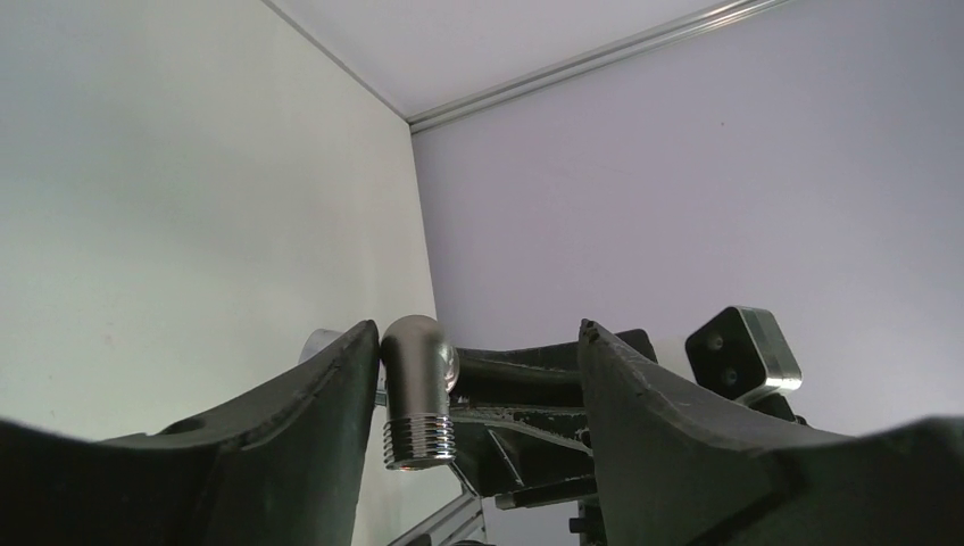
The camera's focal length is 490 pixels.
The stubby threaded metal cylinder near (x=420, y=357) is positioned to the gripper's left.
